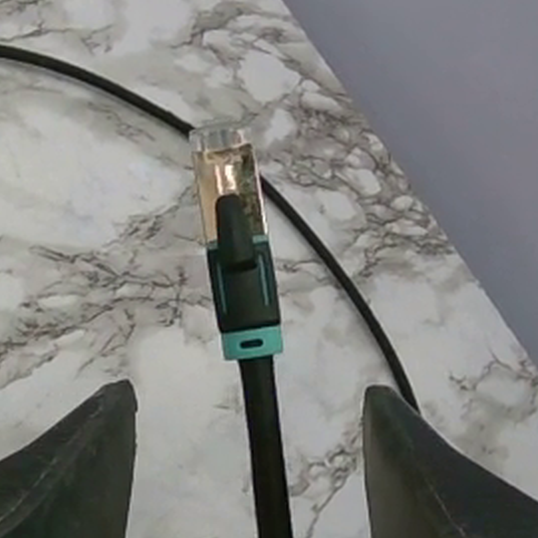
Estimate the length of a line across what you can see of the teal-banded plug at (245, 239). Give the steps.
True size ≈ 1.1 cm
Edge pixels: (209, 245), (266, 236)
Size in the image = √((266 − 209)² + (245 − 236)²) = 58 px
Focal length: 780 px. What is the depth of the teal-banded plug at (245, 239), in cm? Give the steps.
Distance from the camera = focal length × true size / size in the image = 780 × 1.1 / 58 = 14.8 cm
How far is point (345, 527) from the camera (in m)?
0.382
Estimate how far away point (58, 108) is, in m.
0.405
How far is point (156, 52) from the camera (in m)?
0.472
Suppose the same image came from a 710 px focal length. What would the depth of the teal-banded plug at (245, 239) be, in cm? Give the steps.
Distance from the camera = focal length × true size / size in the image = 710 × 1.1 / 58 = 13.5 cm
